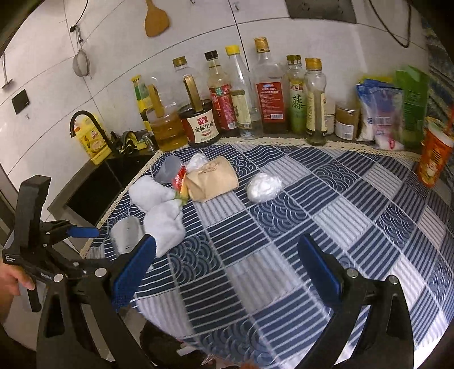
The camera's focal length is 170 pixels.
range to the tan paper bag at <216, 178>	11.8 inches
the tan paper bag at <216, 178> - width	2.3 inches
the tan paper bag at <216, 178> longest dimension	3.5 inches
